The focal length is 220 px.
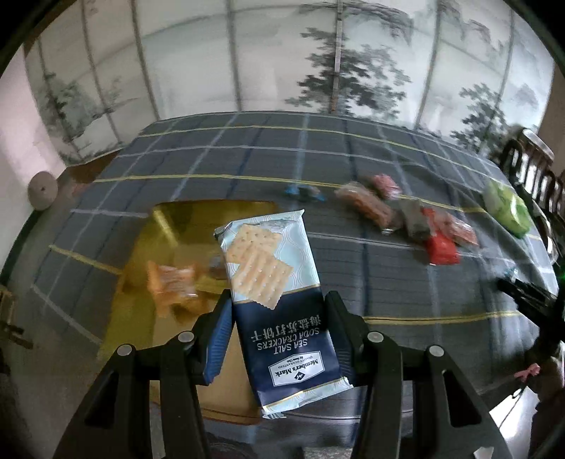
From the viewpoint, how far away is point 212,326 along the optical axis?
82 mm

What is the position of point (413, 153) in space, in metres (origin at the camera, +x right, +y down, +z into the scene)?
(0.327, -0.215, 0.436)

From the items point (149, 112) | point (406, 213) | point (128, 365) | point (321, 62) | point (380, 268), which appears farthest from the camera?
point (149, 112)

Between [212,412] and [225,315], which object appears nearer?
[225,315]

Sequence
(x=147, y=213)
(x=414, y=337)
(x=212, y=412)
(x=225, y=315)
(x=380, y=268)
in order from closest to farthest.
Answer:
(x=225, y=315), (x=212, y=412), (x=414, y=337), (x=380, y=268), (x=147, y=213)

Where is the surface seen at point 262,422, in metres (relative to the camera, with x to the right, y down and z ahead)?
(-0.019, 0.179, 0.157)

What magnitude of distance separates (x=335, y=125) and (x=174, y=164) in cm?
41.6

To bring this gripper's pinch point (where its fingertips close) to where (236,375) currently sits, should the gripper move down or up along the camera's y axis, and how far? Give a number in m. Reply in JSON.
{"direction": "down", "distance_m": 0.102}

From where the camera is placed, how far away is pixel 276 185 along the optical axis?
1.168 feet

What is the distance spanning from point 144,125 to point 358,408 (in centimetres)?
159.6

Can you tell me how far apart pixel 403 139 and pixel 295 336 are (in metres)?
0.595

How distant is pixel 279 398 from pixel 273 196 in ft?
0.960

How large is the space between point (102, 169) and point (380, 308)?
7.018ft

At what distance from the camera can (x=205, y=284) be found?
230 mm

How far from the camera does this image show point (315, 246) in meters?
0.281

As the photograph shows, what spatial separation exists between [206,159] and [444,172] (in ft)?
1.822

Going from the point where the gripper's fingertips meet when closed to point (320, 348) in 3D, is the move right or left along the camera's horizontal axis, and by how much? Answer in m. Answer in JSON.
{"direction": "right", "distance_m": 0.020}

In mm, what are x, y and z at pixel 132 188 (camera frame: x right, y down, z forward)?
(-322, -113, 379)

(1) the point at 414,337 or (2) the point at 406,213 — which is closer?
(1) the point at 414,337

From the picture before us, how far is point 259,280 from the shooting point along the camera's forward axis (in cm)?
11.1

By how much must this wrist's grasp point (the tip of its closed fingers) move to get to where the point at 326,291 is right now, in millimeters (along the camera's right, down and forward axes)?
(52, 24, 112)

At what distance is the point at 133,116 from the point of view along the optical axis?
998 mm

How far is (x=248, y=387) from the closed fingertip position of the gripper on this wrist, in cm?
12.6

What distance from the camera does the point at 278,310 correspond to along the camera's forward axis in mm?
106

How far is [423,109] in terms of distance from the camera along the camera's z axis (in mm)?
832

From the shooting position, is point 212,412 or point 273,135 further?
point 273,135

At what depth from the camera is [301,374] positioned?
96 mm
